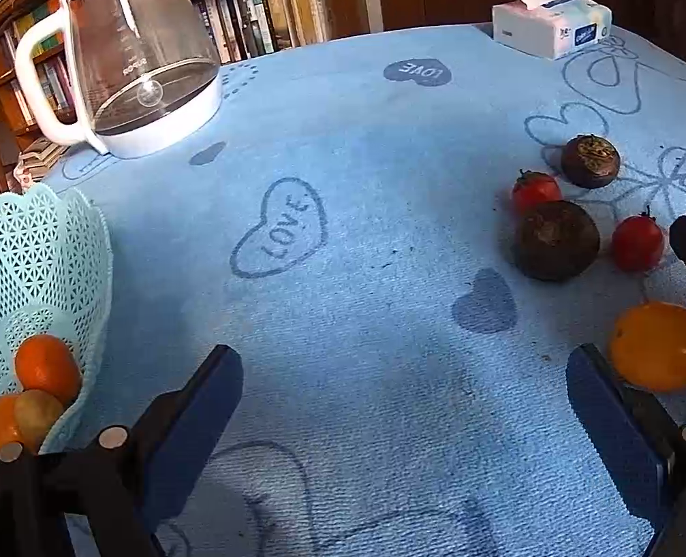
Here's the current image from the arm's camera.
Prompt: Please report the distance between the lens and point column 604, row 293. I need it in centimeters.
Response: Around 17.4 centimeters.

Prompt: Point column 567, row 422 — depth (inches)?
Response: Around 5.5 inches.

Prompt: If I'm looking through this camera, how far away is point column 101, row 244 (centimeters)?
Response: Around 19.9 centimeters.

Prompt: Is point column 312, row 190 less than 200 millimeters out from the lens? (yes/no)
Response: No.

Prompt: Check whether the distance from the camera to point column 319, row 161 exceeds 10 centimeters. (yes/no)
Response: Yes.

